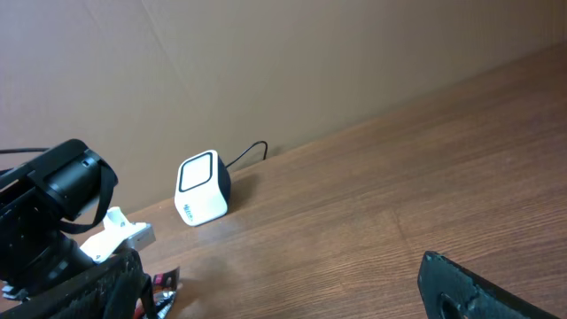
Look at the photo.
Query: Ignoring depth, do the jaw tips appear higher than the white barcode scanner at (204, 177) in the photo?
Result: No
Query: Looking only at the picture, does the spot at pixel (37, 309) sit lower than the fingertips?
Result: Yes
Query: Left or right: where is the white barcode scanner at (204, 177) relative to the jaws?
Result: Left
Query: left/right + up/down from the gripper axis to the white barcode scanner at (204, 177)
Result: 0.141 m left and 0.176 m down
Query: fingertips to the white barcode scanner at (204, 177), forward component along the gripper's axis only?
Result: Around 0.386 m
